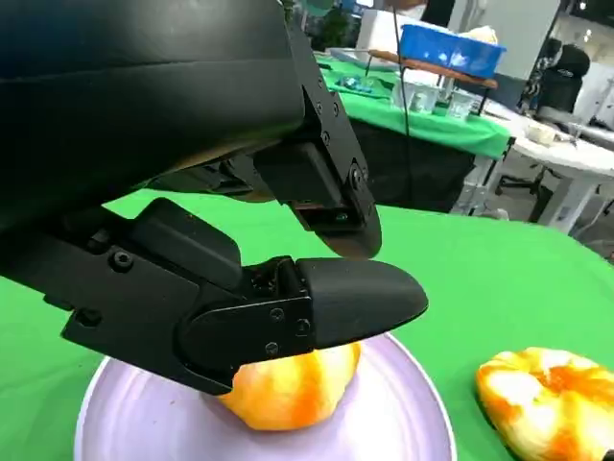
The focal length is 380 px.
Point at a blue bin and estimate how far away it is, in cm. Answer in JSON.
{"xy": [451, 49], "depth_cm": 85.8}
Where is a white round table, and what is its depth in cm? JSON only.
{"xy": [566, 158], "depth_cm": 93.8}
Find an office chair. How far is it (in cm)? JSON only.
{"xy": [519, 181], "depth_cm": 304.1}
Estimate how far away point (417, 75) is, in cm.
89.7
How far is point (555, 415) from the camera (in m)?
0.221
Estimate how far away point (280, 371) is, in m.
0.200
